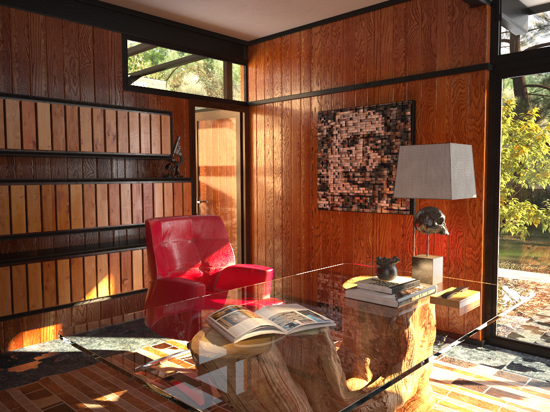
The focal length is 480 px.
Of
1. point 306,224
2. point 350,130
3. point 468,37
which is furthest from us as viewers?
point 306,224

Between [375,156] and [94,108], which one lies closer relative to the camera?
[94,108]

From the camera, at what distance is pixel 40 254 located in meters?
3.25

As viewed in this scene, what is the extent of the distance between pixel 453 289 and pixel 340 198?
1.96 metres

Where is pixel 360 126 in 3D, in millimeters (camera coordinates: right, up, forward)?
(701, 652, 3896)

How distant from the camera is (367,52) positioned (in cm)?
389

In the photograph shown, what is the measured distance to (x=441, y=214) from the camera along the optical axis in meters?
2.48

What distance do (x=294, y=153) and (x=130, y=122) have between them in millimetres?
1567

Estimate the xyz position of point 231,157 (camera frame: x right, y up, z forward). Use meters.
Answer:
(-0.46, 0.50, 5.00)

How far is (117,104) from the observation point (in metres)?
3.85

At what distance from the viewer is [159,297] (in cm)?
265

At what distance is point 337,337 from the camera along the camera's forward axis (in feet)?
5.56

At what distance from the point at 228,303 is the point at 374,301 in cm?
66

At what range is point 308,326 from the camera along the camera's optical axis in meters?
1.77

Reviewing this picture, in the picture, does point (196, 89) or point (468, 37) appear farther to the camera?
point (196, 89)

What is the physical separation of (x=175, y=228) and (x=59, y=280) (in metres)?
0.94

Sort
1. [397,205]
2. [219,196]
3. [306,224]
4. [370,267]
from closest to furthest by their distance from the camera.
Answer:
[370,267] → [397,205] → [306,224] → [219,196]

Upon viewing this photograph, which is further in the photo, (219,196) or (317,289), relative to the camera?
(219,196)

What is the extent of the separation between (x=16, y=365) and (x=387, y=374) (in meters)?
2.68

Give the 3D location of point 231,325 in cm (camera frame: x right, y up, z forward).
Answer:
(-16, -44, 175)

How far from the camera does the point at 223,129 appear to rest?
16.5 feet

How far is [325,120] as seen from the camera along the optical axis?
4.13 meters

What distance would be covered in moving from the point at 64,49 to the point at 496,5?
3.09 metres
